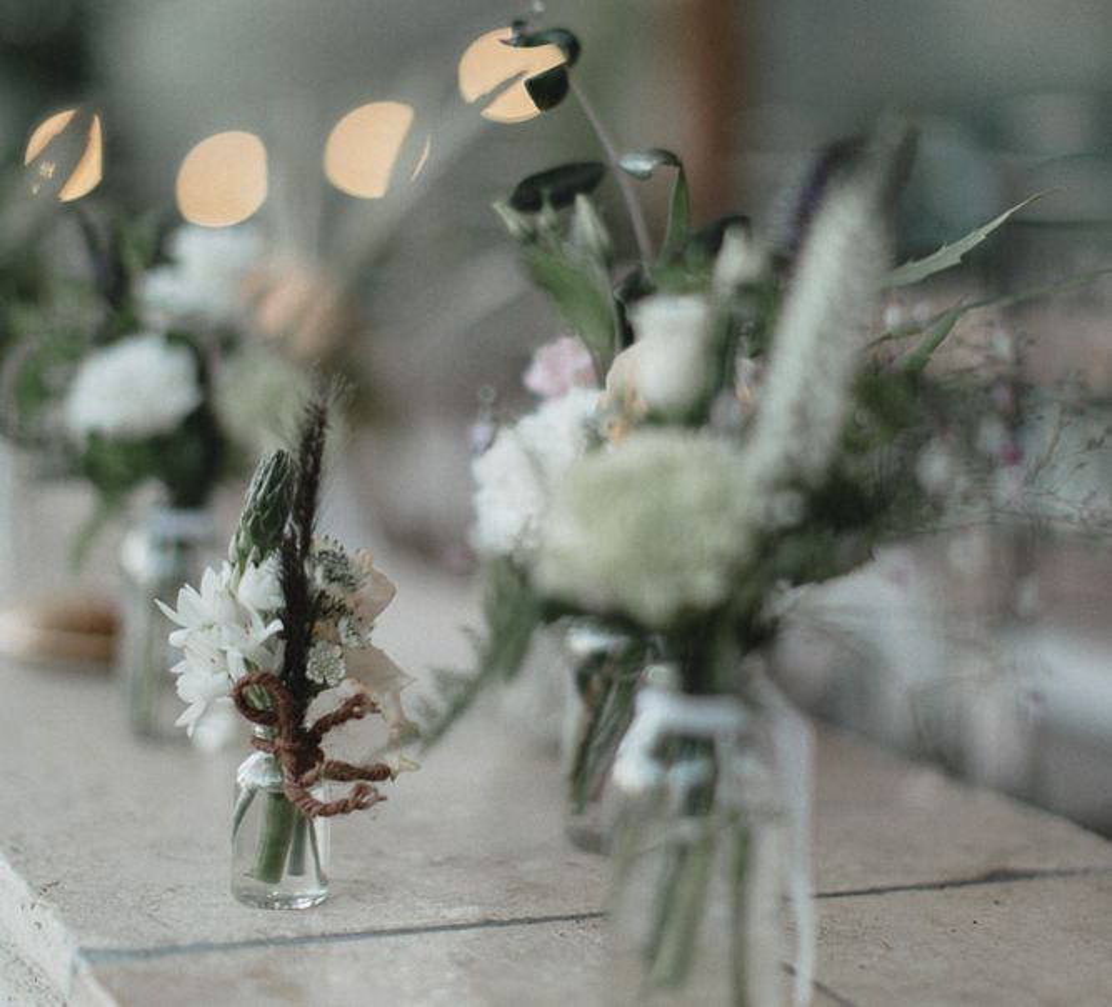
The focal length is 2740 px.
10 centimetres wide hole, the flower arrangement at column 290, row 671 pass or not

yes

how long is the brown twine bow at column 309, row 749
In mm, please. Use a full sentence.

Measured along its longest side, the brown twine bow at column 309, row 749 is about 54 millimetres.

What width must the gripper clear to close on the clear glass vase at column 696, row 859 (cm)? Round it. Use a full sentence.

The span of the clear glass vase at column 696, row 859 from edge to edge is 4 centimetres.

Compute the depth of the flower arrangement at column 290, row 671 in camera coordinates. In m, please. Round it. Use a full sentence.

In camera coordinates, the flower arrangement at column 290, row 671 has a depth of 0.83 metres.

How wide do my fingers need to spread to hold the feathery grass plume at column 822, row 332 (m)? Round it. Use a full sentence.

The breadth of the feathery grass plume at column 822, row 332 is about 0.02 metres.

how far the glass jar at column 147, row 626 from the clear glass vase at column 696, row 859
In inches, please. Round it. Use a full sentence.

The distance of the glass jar at column 147, row 626 from the clear glass vase at column 696, row 859 is about 19 inches.

